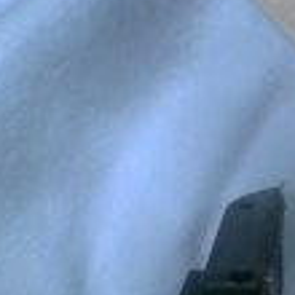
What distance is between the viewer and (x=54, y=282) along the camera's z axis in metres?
0.119

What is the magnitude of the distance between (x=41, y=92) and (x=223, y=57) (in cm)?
3.5

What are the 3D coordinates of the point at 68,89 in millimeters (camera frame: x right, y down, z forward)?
(-14, -10, 115)

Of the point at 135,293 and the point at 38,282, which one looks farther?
the point at 38,282

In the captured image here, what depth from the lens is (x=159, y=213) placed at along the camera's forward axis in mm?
106

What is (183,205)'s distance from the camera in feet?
0.348

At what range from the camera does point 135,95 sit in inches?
4.58

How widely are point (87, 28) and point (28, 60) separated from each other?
0.040 ft

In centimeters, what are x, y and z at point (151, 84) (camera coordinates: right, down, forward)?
(0.1, -1.2, 11.7)

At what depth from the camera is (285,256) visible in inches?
3.99

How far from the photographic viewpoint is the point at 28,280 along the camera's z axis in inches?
4.93

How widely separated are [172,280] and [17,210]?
0.136ft

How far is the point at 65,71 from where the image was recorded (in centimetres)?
11.5

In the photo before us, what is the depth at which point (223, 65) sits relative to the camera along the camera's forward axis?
0.117 meters

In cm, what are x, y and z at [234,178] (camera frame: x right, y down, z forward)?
(1.6, 0.6, 10.9)

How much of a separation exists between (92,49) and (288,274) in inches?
2.16

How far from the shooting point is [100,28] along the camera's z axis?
116 millimetres

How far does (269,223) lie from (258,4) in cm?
6.6
